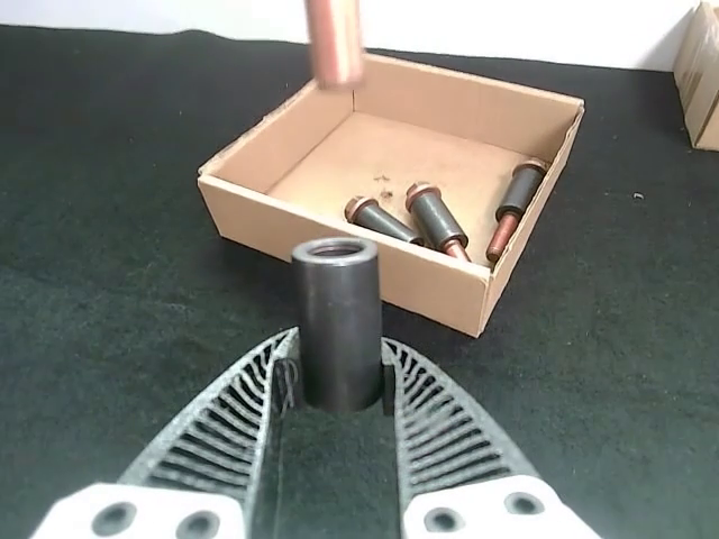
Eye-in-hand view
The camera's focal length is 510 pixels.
Does the dark sleeve fit in 0.9 cm of space side to side? Reply YES or NO. NO
What does the dark sleeve measure lengthwise (centimeters)? Round it. 4 cm
For this photo, is the dark sleeve or the box closer to the camera? The dark sleeve
